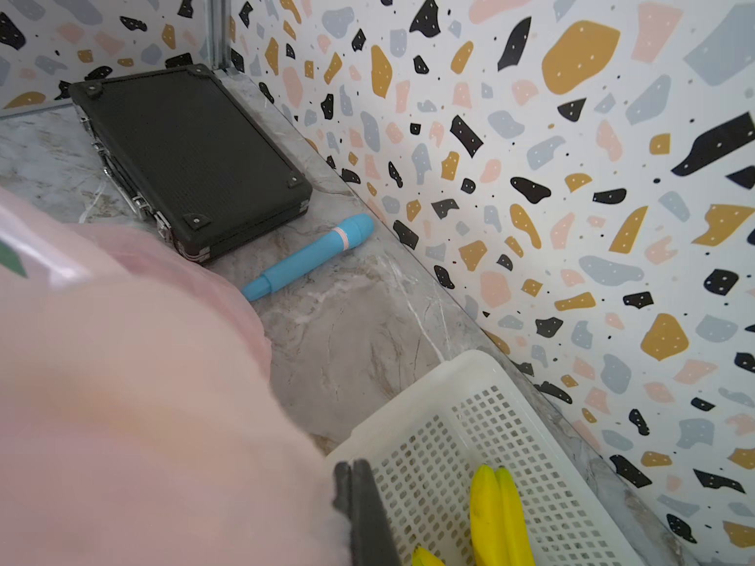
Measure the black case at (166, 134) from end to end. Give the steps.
Actual size ≈ 29.9 cm
Edges: (116, 78), (258, 236)
Apparent size = √((258 - 116)² + (236 - 78)²) = 212 px
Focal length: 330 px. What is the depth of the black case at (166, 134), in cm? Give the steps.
Depth = focal length × actual size / apparent size = 330 × 29.9 / 212 = 46.5 cm
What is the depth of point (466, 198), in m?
0.488
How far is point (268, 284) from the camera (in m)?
0.441
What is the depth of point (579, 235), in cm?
41.1
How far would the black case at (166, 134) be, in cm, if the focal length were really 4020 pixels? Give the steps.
Depth = focal length × actual size / apparent size = 4020 × 29.9 / 212 = 567.0 cm
